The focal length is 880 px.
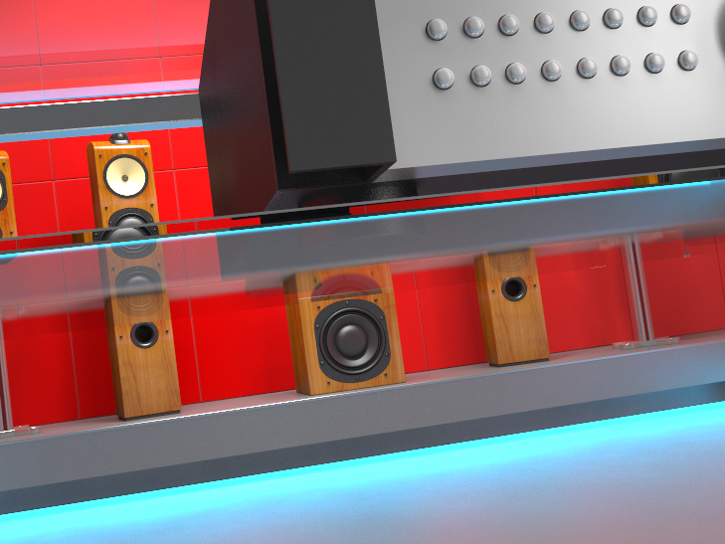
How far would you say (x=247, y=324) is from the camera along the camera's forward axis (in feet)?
12.3

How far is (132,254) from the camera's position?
30cm

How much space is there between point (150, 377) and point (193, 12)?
8.60ft

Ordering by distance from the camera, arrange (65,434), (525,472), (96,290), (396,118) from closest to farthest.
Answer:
1. (396,118)
2. (96,290)
3. (525,472)
4. (65,434)

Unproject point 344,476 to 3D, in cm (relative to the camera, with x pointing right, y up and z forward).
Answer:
(-6, -66, 282)

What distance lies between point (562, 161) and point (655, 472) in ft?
6.87

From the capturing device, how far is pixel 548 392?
10.5 ft

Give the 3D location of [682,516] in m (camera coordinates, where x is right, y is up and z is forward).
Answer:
(0.64, -0.49, 1.78)

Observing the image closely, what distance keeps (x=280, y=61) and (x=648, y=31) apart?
0.49 ft

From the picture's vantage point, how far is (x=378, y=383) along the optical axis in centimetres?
323

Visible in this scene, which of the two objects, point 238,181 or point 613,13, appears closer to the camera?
point 613,13

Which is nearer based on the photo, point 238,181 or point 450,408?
point 238,181

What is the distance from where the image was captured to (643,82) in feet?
1.14

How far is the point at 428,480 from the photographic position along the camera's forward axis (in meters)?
2.56

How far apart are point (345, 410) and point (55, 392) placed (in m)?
1.32

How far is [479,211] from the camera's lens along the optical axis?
0.31m

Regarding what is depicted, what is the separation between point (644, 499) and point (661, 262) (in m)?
2.44

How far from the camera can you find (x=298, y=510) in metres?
2.34

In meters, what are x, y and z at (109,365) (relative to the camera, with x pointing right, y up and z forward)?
(-1.05, -0.39, 3.61)

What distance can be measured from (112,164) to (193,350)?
92 cm

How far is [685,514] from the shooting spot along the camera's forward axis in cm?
180

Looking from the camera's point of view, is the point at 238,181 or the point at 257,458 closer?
the point at 238,181

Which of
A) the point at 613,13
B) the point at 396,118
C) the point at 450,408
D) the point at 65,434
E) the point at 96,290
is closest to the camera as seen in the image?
the point at 396,118
